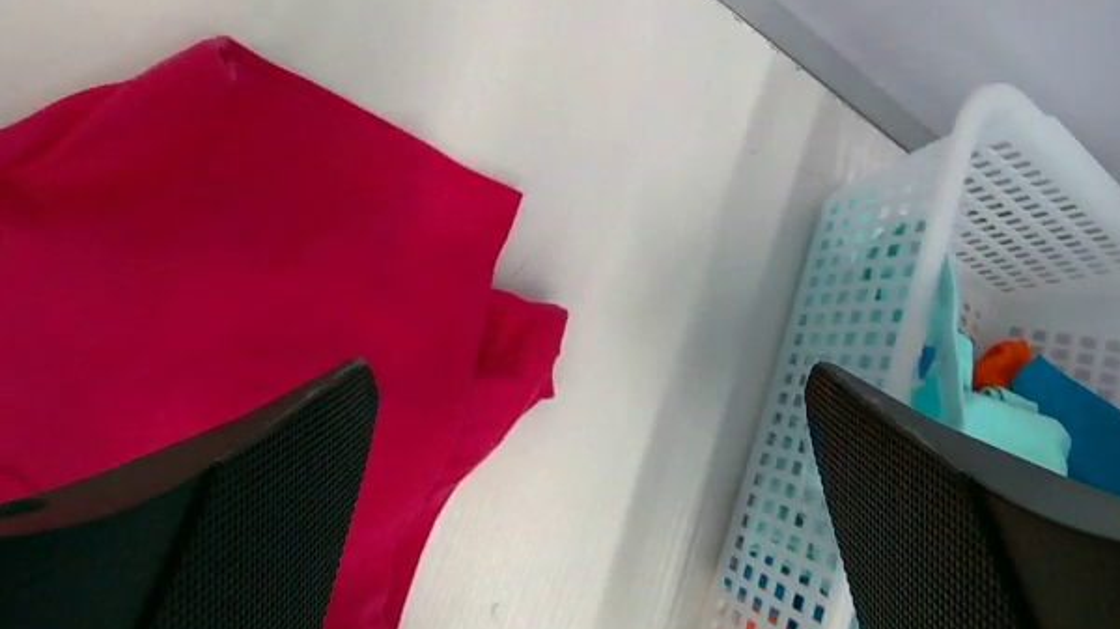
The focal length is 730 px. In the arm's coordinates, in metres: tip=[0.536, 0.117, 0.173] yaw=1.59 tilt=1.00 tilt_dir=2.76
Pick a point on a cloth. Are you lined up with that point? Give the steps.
Cloth: at (221, 234)
Going straight down, the gripper lands at: (393, 340)
Error right in the image ≈ -0.057 m
Error up in the image ≈ 0.036 m
Image right, in the arm's axes = (cos(yaw), sin(yaw)) = (cos(1.59), sin(1.59)) = (-0.019, 1.000)
Image up, in the arm's axes = (-sin(yaw), cos(yaw)) = (-1.000, -0.019)
Move = error right × image right + error up × image up = -0.057 × (-0.019, 1.000) + 0.036 × (-1.000, -0.019) = (-0.035, -0.058) m
Goal = tip + move = (0.536, 0.117) + (-0.035, -0.058) = (0.501, 0.059) m
Distance to move = √((-0.035)² + (-0.058)²) = 0.068 m
Lined up (within 0.02 m)? 0.068 ≥ 0.02, so no
